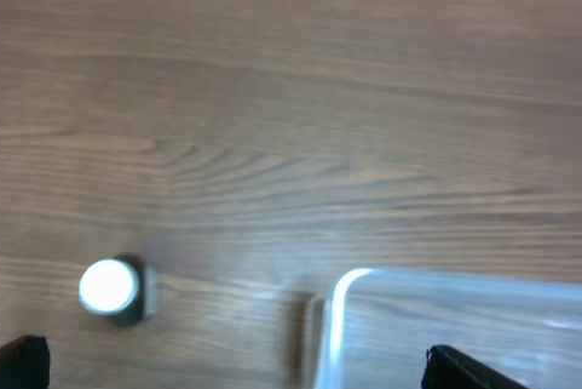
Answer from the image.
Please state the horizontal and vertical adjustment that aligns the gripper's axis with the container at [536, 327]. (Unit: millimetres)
Go 271 mm to the right and 169 mm down.
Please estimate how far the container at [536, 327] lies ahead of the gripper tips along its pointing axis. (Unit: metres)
0.20 m more.
